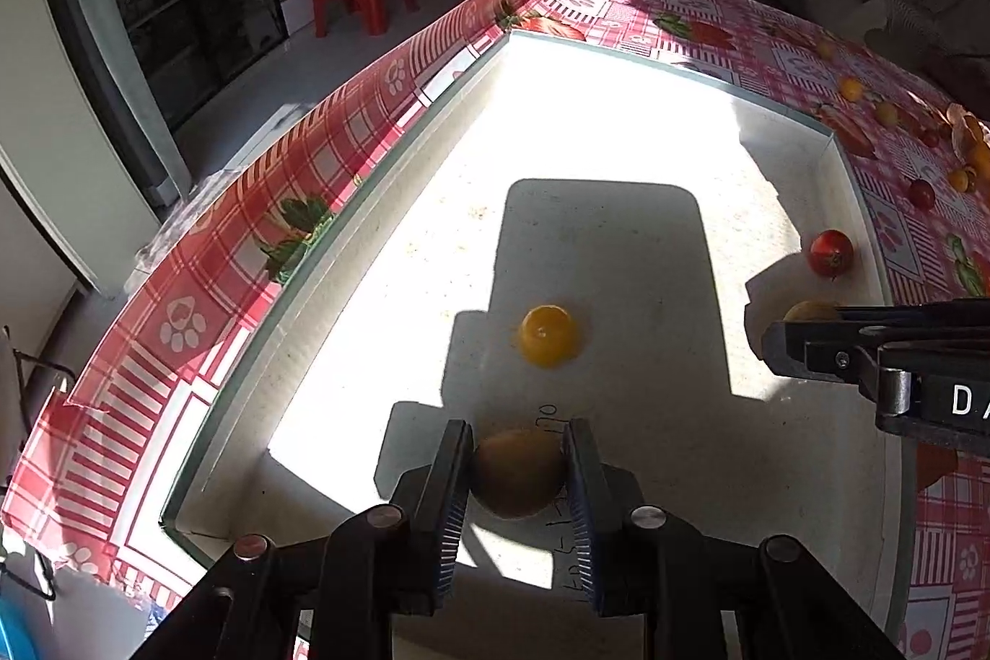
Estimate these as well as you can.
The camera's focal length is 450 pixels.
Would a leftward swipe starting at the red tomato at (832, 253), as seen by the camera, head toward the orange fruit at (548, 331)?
Yes.
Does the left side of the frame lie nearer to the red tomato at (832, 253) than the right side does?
No.
